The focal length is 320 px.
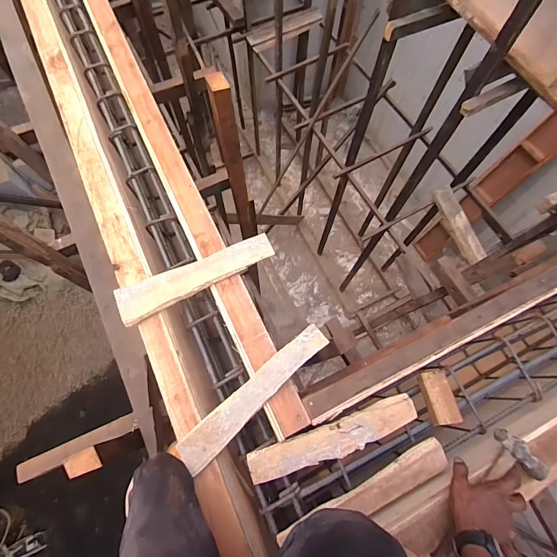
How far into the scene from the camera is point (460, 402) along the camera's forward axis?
699mm

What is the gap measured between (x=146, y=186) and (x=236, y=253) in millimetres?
349

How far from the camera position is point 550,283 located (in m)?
0.728

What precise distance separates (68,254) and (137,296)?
0.692 metres

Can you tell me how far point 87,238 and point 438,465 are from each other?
1.177 metres

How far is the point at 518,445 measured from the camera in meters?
0.577

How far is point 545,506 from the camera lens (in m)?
1.677

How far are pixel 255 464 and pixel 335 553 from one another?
38.0 centimetres

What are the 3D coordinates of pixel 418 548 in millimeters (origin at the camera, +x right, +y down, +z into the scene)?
(236, 456, 545)

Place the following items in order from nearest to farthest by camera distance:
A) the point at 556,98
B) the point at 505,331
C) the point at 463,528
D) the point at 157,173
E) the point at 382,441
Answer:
the point at 463,528 < the point at 382,441 < the point at 157,173 < the point at 505,331 < the point at 556,98

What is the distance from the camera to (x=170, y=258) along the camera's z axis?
813 mm

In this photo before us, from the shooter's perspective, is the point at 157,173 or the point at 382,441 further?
the point at 157,173

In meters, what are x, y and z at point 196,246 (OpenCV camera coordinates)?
(-0.187, -0.073, 0.736)

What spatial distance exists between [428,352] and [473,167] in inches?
87.38

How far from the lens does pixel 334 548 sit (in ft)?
0.875

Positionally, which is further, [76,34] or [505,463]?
[76,34]

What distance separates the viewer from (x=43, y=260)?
3.471 feet

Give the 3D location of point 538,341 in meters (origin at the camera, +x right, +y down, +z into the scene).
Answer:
(0.814, 0.197, 1.009)

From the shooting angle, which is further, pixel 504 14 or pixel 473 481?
pixel 504 14

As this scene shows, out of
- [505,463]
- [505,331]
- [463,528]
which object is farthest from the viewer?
[505,331]

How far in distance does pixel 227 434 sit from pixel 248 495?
136mm

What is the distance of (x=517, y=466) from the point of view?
0.585 metres

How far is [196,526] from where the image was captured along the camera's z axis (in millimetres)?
476
